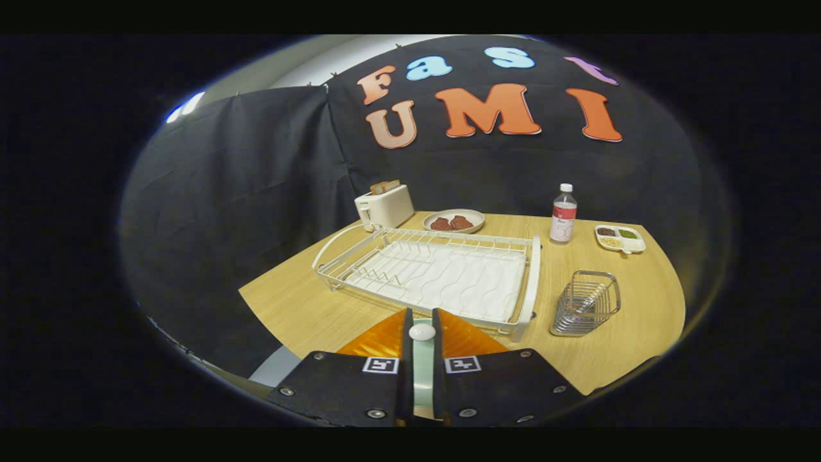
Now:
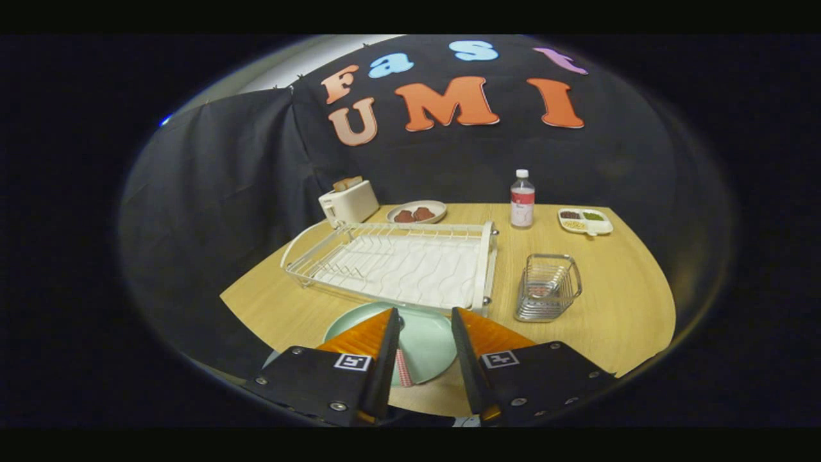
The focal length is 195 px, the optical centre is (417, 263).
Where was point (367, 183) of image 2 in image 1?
[404, 188]
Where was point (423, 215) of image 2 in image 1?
[461, 224]
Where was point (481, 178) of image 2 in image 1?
[520, 190]
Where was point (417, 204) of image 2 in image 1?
[454, 212]
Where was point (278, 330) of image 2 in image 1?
[299, 332]
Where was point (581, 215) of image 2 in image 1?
[617, 233]
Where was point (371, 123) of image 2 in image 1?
[410, 127]
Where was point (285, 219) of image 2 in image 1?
[315, 219]
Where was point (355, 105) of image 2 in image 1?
[394, 107]
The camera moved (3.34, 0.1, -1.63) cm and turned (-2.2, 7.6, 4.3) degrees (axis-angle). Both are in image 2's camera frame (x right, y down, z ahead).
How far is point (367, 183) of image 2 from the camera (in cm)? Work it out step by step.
In image 1: (404, 188)
Lens distortion: small
Corrected for the turn = (404, 188) rotated by (2.2, -7.6, -4.3) degrees = (371, 180)
Parallax in x = 371 − 367 = 4 px, too small to triangulate
Estimated depth ≈ 74.9 cm
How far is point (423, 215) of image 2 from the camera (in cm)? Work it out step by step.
In image 1: (461, 224)
Lens distortion: small
Corrected for the turn = (461, 224) rotated by (2.2, -7.6, -4.3) degrees = (431, 215)
Parallax in x = 431 − 423 = 8 px, too small to triangulate
Estimated depth ≈ 64.8 cm
